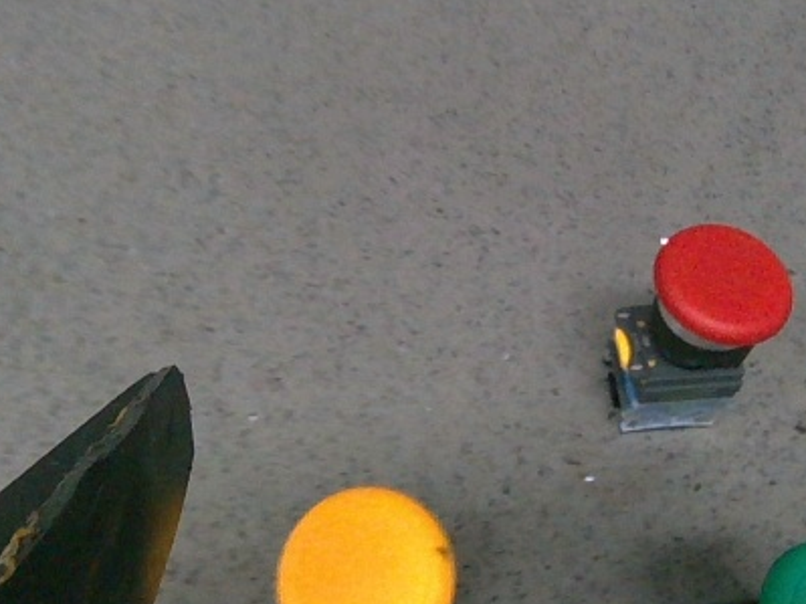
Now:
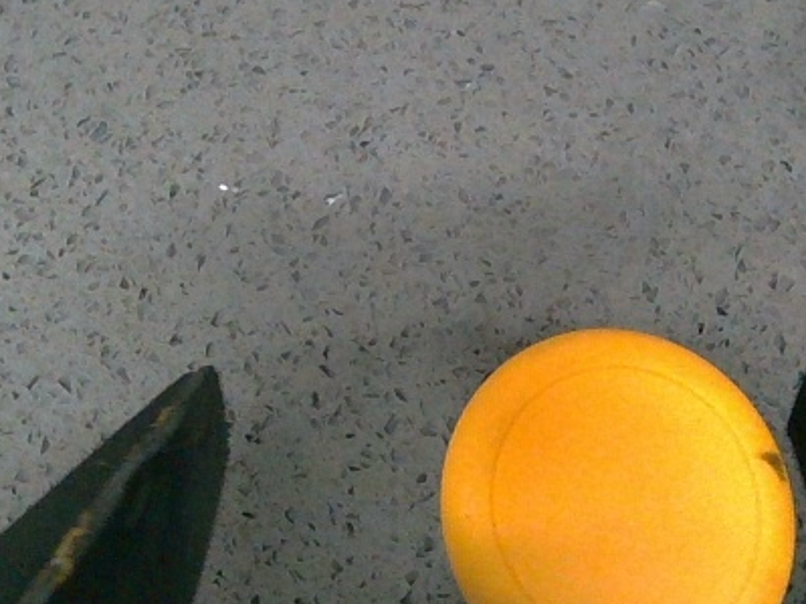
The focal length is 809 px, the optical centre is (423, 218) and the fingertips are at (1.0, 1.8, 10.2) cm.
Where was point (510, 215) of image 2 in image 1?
[369, 427]
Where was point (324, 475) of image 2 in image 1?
out of view
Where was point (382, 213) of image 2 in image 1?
[286, 426]
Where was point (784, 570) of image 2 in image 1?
out of view
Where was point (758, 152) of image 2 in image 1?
[536, 383]
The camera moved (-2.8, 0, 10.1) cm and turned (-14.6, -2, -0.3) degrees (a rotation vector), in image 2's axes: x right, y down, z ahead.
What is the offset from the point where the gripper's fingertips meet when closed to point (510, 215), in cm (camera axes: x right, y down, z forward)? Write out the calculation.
Match in image 1: (369, 427)
Lens distortion: small
Without the rotation = (369, 427) rotated by (14.6, 2, 0.3) degrees = (398, 216)
Disparity in x = 398 - 510 = -112 px
Pixels from centre = 398 - 423 = -25 px
Depth = (focal length * move right - pixels from centre * move ahead) / disparity = (809 * (-2.8) - (-25) * 10.1) / (-112) = (-2265.2 - (-252.5)) / (-112) = -2012.7 / (-112) = 18.0 cm
Right of the camera = (x - centre x) * depth / focal length = (510 - 423) * 18.0 / 809 = 1.9 cm
Down from the camera = (y - centre y) * depth / focal length = (215 - 218) * 18.0 / 809 = -0.1 cm
From the fingertips = (right, down, depth) - fingertips = (1.9, -0.1, 18.0) - (1.0, 1.8, 10.2) = (0.9, -1.9, 7.8) cm
Is that point where the fingertips would close? no
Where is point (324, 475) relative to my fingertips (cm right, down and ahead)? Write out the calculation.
Match in image 1: out of view, so can't triangulate
Depth: about 15.7 cm
Right of the camera = (x - centre x) * depth / focal length = (324 - 423) * 15.7 / 809 = -1.9 cm
Down from the camera = (y - centre y) * depth / focal length = (475 - 218) * 15.7 / 809 = 5.0 cm
From the fingertips = (right, down, depth) - fingertips = (-1.9, 5.0, 15.7) - (1.0, 1.8, 10.2) = (-2.9, 3.2, 5.5) cm
Is that point where the fingertips would close? no
